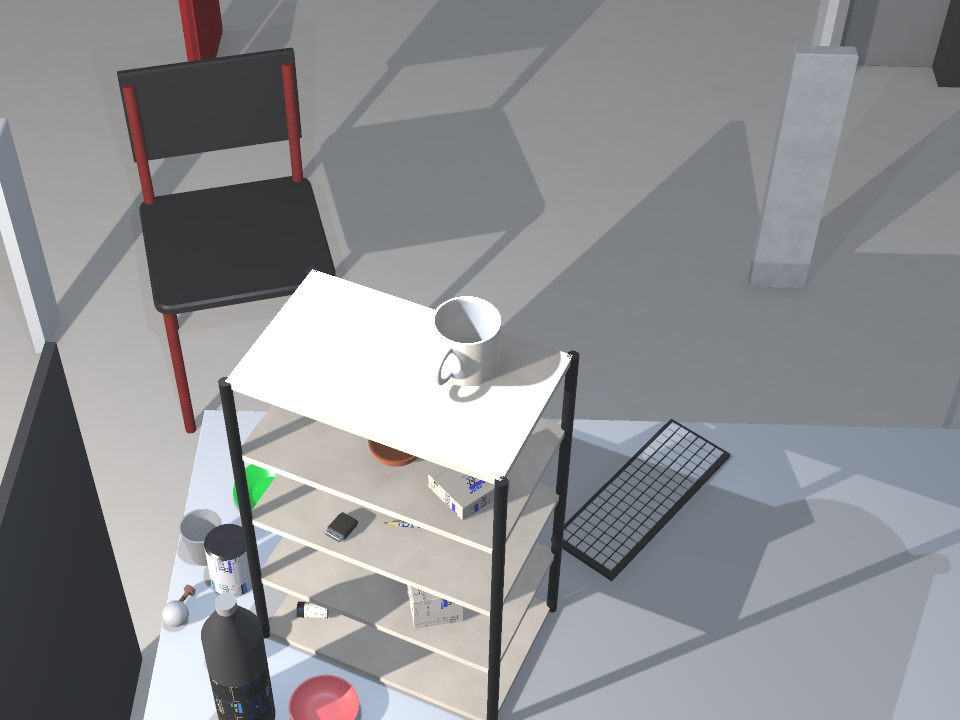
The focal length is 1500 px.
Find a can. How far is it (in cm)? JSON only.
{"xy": [227, 559], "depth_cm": 241.1}
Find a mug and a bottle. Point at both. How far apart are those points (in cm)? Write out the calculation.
Mug: pixel (465, 328), depth ≈ 204.6 cm
Bottle: pixel (237, 662), depth ≈ 214.9 cm
Offset across the image ≈ 57.8 cm
Depth offset = 214.9 - 204.6 = 10.3 cm
Straight-line distance = √(offset across the image² + depth offset²) = √(57.8² + 10.3²) = 58.7 cm
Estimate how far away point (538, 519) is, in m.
2.222
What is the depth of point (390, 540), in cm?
219.1
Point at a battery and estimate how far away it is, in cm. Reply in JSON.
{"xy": [311, 611], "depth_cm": 243.1}
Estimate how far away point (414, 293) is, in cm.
425.3
